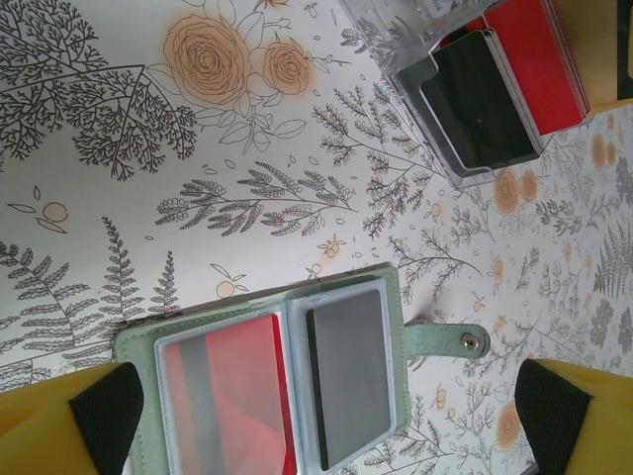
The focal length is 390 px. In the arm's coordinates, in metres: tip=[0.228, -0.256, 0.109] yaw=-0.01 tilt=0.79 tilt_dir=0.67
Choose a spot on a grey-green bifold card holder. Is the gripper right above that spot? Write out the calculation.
Grey-green bifold card holder: pixel (136, 352)
Where the gripper would land: (199, 323)
Offset right in the image ~ -0.024 m
Offset up in the image ~ -0.009 m
Image right, in the arm's axes = (cos(yaw), sin(yaw)) = (cos(-0.01), sin(-0.01)) = (1.000, -0.010)
Image up, in the arm's axes = (-sin(yaw), cos(yaw)) = (0.010, 1.000)
Move = offset right * image right + offset up * image up = -0.024 * (1.000, -0.010) + (-0.009) * (0.010, 1.000) = (-0.024, -0.009) m
Goal = tip + move = (0.228, -0.256) + (-0.024, -0.009) = (0.204, -0.265) m
Distance to move = sqrt((-0.024)**2 + (-0.009)**2) = 0.026 m
Lined up (within 0.02 m)? 0.026 >= 0.02, so no
